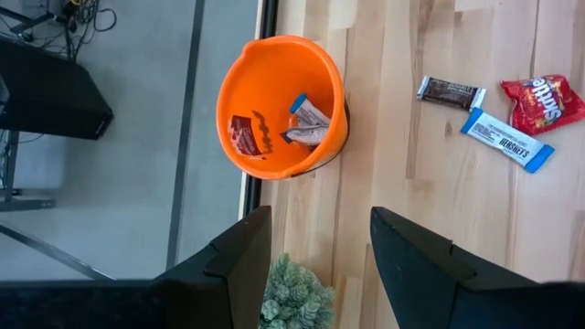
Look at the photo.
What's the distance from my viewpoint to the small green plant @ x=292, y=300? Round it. I'd say 14 in.
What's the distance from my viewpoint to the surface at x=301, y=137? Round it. Roughly 17 in from the viewpoint.
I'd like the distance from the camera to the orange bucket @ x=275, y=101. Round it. 17 in.
